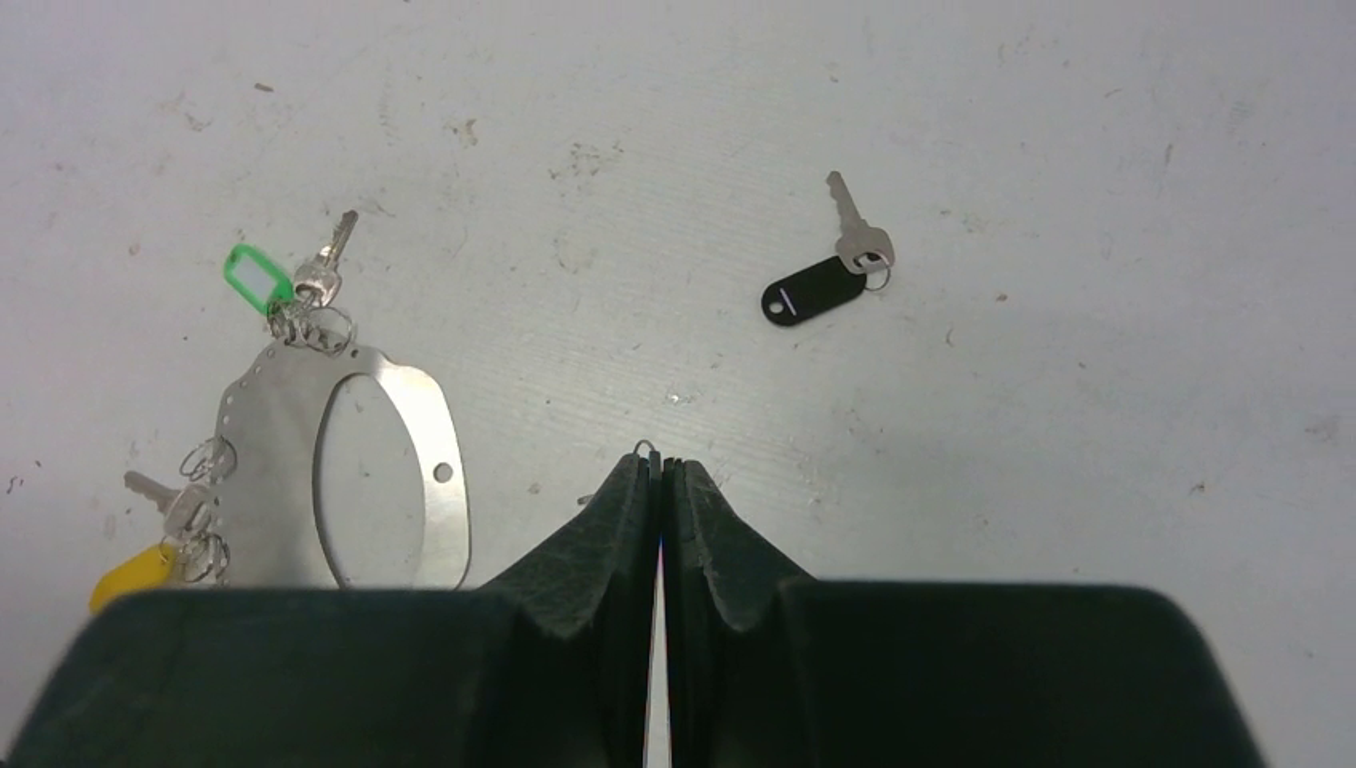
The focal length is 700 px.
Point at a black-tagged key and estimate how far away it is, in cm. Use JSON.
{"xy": [821, 287], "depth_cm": 30.8}
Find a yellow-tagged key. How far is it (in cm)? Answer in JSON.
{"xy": [143, 567], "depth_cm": 32.0}
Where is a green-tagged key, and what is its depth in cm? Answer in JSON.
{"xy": [256, 279], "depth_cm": 34.9}
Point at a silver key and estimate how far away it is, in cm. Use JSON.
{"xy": [864, 247], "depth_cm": 31.1}
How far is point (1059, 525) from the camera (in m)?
0.28
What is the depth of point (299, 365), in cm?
33.5
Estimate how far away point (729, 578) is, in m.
0.08
